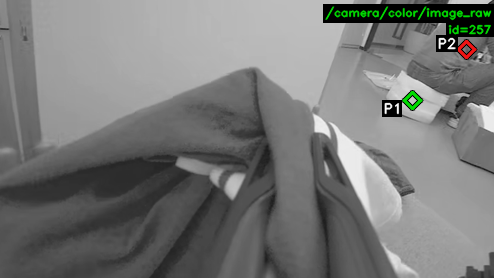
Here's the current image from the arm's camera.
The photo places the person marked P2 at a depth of 1.9 m.
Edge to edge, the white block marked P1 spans 0.3 m.
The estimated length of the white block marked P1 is 0.4 m.
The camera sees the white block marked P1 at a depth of 2.1 m.
